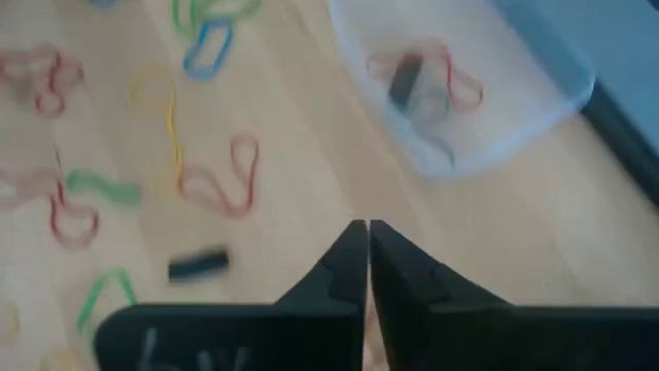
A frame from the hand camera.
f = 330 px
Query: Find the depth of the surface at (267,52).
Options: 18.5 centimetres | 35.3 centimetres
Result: 35.3 centimetres
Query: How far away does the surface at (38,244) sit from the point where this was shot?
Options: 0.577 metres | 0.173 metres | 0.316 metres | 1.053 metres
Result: 0.316 metres
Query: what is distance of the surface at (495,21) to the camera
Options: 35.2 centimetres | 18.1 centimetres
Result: 35.2 centimetres
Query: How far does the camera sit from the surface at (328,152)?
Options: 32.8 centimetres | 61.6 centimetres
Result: 32.8 centimetres
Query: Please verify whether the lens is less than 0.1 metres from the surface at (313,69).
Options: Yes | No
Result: No
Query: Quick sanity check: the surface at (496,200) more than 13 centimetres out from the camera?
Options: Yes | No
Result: Yes
